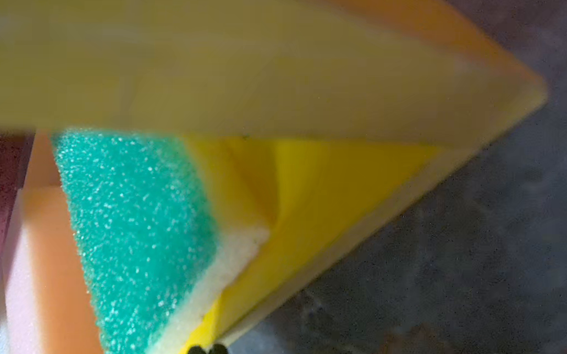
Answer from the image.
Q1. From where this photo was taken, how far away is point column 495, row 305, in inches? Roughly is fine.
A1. 3 inches.

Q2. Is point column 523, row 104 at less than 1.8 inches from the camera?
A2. Nope.

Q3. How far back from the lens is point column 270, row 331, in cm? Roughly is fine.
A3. 11 centimetres.

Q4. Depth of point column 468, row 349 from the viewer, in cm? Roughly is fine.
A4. 8 centimetres.

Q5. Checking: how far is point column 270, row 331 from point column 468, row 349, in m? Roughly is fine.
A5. 0.05 metres.

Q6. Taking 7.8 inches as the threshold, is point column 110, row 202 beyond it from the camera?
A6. Nope.

